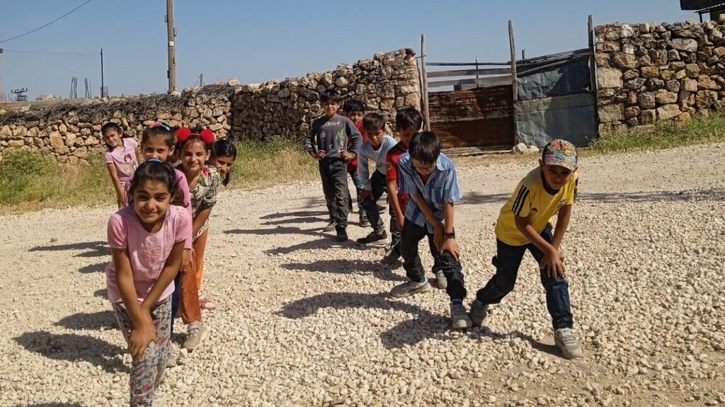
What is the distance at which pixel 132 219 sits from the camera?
9.25 ft

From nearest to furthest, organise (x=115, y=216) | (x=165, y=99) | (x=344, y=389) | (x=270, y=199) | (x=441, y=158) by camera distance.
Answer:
(x=115, y=216) < (x=344, y=389) < (x=441, y=158) < (x=270, y=199) < (x=165, y=99)

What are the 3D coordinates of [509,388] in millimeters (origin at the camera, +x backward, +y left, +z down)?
(-3172, -747, 944)

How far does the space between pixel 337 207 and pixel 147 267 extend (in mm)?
3779

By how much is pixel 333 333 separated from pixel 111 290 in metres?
1.52

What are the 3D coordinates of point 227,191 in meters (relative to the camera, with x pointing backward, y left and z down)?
(-11.19, 2.42, -0.22)

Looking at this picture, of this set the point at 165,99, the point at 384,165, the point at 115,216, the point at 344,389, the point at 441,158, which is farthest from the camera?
the point at 165,99

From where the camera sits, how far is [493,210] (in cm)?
761

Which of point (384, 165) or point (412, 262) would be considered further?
point (384, 165)

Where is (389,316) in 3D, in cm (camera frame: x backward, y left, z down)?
(-420, -18, 76)

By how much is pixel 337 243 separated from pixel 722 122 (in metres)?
9.93

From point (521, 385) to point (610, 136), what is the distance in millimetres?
10957

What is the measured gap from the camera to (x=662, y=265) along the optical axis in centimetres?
476

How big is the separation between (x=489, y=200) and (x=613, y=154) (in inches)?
191

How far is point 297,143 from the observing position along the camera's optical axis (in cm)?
1443

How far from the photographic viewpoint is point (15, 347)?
13.5 ft

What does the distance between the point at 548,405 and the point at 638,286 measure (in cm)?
180

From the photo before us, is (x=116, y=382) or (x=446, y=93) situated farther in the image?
(x=446, y=93)

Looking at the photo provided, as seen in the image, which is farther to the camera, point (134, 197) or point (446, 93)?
point (446, 93)

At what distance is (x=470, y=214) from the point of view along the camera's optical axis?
24.4ft

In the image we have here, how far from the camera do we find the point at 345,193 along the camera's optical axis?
22.1ft

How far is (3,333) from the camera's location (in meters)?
4.41

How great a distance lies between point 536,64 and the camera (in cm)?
1362
